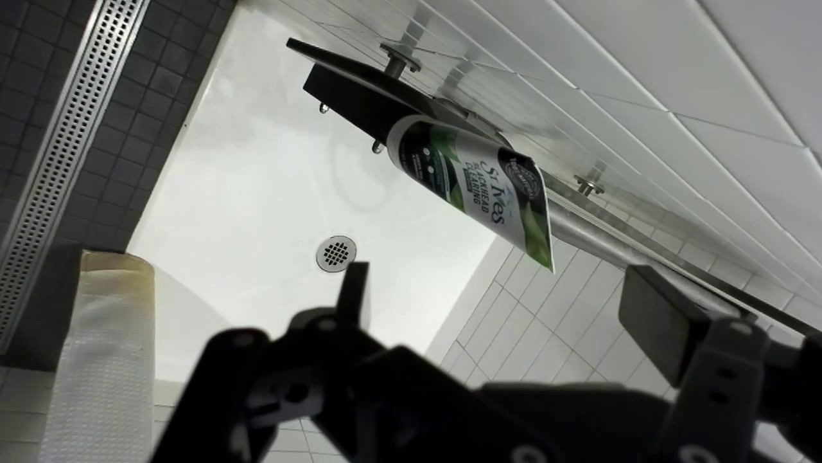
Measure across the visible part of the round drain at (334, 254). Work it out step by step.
Actual size ~ 11.8 cm
Opposite edges: (321, 268), (350, 239)
Apparent size = sqrt((350 - 321)**2 + (268 - 239)**2) = 41 px
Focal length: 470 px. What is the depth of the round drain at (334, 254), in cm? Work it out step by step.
Depth = focal length * actual size / apparent size = 470 * 11.8 / 41 = 135.3 cm
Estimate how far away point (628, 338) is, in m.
1.09
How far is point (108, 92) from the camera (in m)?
0.93
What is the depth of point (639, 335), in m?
0.15
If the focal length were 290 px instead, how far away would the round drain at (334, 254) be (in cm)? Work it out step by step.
Depth = focal length * actual size / apparent size = 290 * 11.8 / 41 = 83.5 cm
